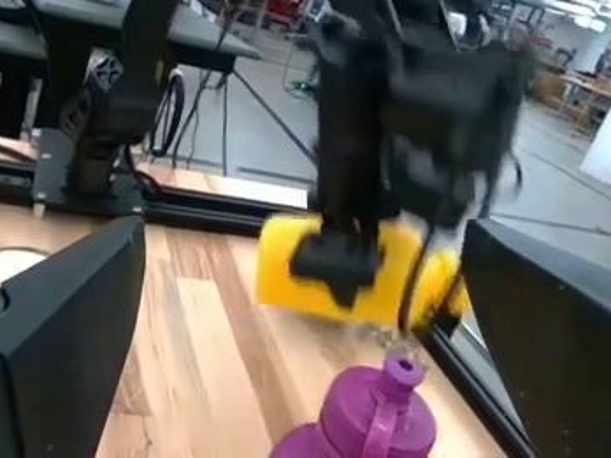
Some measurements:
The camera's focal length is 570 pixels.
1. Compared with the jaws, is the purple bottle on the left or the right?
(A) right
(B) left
A
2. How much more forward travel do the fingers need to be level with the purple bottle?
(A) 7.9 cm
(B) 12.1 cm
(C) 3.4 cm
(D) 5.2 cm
A
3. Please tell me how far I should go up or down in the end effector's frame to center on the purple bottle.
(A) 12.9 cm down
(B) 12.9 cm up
A
